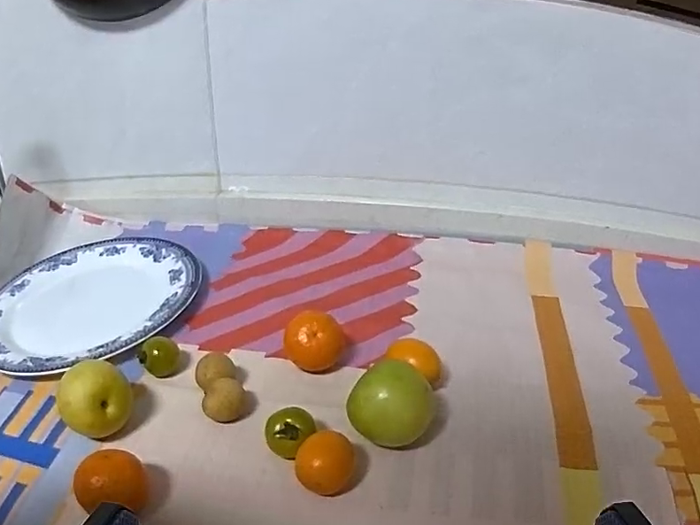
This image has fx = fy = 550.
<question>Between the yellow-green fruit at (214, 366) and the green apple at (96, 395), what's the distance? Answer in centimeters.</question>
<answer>8.1 centimetres</answer>
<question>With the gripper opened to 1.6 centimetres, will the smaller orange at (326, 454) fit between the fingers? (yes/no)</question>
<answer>No</answer>
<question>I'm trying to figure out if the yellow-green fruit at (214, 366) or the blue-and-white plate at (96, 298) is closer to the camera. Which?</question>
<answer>The yellow-green fruit</answer>
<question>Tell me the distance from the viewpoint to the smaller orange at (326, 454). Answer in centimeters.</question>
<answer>28.1 centimetres</answer>
